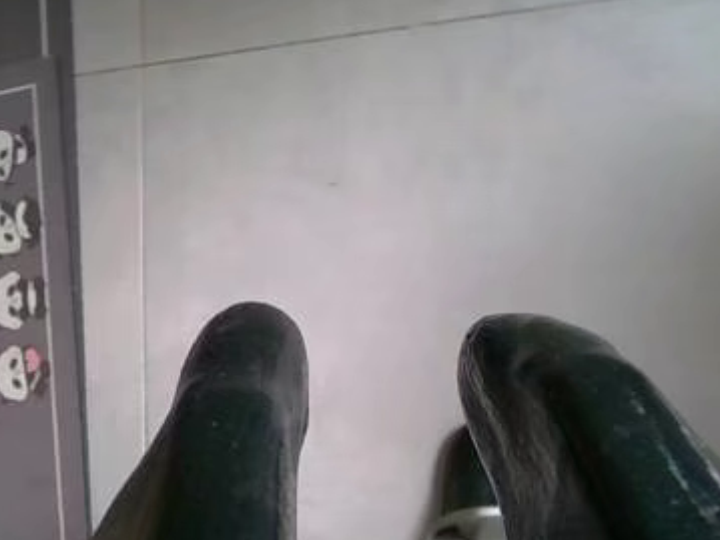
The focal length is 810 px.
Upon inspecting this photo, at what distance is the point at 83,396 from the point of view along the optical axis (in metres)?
0.694

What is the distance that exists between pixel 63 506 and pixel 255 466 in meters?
0.703

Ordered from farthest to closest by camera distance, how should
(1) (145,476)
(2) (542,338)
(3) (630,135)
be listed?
1. (3) (630,135)
2. (2) (542,338)
3. (1) (145,476)

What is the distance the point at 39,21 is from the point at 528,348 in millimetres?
758

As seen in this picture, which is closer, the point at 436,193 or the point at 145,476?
the point at 145,476

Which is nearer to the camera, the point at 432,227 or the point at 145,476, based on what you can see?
the point at 145,476

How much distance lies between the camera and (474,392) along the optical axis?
95mm

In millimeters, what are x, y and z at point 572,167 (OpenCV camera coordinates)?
(159, -76, 630)

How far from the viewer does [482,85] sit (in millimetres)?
650

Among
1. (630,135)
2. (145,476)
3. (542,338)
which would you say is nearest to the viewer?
(145,476)

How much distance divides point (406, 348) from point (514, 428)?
0.562 meters

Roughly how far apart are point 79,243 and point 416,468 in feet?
1.146

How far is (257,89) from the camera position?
2.253 ft

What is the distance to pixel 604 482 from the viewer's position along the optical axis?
62 millimetres

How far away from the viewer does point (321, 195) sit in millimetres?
666

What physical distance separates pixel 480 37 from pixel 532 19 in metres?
0.041

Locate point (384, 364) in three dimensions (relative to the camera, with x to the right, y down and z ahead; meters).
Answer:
(0.019, 0.074, 0.642)

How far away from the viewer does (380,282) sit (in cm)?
64.9

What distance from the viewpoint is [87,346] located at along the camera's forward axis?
27.44 inches

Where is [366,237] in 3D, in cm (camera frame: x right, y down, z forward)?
(0.4, -2.5, 65.5)

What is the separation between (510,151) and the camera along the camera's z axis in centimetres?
64.0

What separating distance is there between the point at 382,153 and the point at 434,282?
0.111 m
